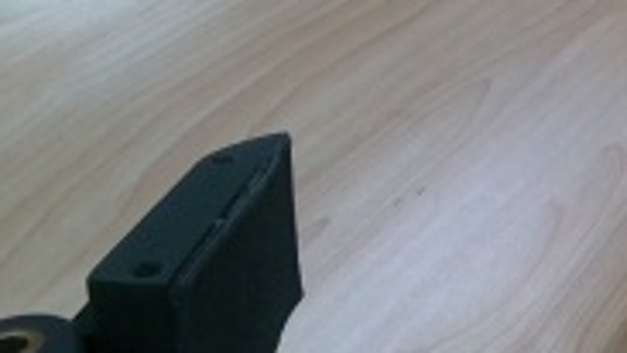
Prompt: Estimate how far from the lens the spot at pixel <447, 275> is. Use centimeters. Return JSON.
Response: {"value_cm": 28.4}

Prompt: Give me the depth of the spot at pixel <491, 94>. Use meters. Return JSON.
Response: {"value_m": 0.322}

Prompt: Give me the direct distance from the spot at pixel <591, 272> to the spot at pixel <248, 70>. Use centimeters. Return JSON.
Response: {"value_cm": 16.8}

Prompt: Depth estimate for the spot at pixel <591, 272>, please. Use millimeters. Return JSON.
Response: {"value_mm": 281}

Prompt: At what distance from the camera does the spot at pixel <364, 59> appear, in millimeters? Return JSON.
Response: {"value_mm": 333}

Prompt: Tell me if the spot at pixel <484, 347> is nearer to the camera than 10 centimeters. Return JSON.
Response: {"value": false}

